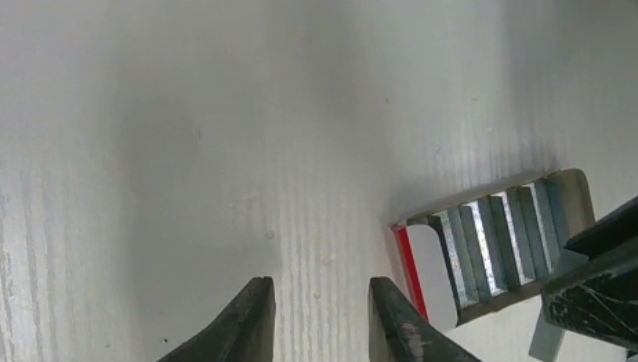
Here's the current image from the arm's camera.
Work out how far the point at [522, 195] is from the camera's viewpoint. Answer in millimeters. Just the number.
214
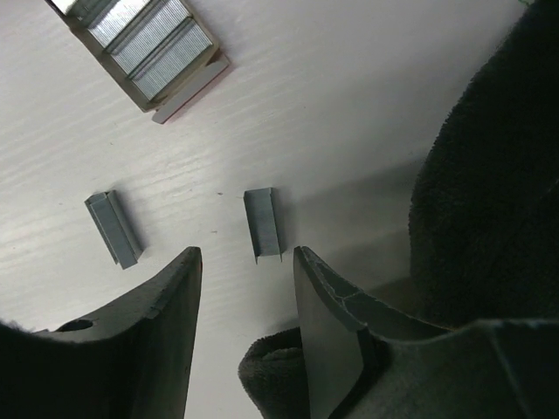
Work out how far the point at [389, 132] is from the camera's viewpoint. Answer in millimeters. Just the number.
163
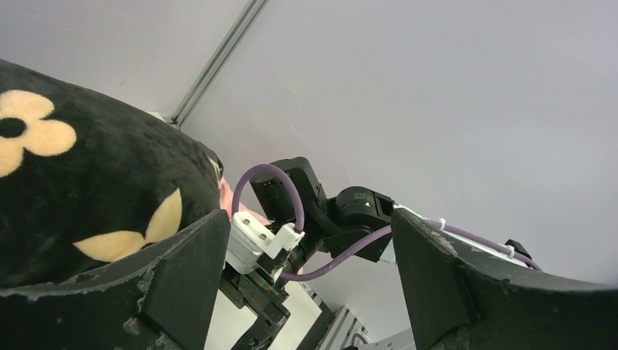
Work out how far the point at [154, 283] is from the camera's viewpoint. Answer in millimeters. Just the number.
78
